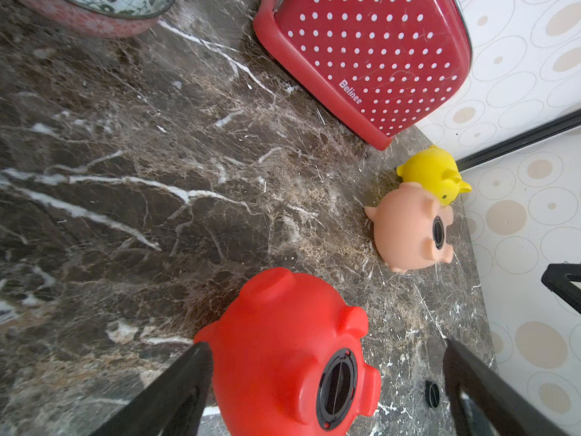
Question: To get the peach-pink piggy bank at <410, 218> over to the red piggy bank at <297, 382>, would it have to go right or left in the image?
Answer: left

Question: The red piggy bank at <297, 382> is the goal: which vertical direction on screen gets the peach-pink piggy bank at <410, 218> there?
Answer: down

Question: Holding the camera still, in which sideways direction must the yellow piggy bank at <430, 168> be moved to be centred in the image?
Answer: left

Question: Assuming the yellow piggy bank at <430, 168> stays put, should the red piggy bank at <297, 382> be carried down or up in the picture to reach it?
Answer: up

